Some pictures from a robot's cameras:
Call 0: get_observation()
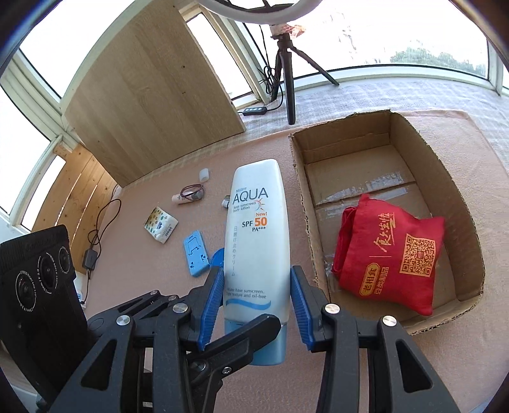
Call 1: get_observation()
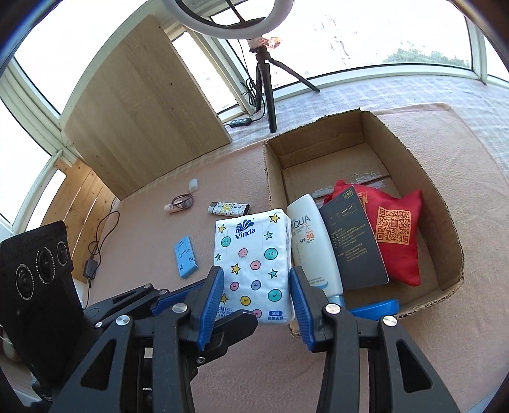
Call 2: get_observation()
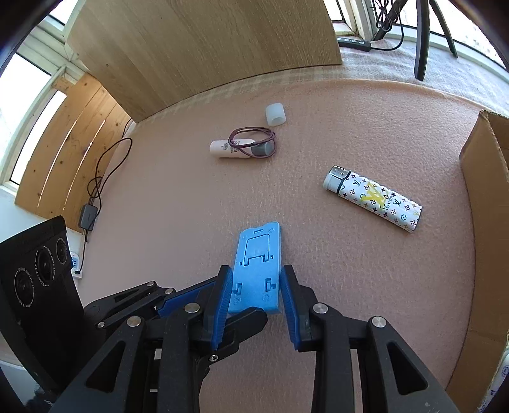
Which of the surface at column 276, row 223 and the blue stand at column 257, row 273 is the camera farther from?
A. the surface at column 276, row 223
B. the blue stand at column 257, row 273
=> A.
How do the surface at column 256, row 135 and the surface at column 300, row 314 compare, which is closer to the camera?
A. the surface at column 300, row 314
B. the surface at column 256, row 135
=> A.
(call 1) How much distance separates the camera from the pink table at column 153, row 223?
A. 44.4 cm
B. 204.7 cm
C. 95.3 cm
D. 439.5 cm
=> A.
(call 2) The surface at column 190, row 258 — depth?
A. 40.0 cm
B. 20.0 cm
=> B.
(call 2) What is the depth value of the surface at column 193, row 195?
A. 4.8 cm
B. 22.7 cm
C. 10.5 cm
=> B.
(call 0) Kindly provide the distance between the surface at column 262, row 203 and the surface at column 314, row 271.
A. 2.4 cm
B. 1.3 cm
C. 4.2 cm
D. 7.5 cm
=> D.
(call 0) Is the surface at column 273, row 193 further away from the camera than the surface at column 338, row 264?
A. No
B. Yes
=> A.
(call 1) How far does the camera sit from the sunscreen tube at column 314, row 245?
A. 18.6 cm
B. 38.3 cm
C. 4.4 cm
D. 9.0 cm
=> A.
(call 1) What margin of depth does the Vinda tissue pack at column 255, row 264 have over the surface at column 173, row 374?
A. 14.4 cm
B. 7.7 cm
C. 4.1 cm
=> B.
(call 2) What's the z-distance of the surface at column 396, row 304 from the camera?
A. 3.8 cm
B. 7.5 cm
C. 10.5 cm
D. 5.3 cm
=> C.
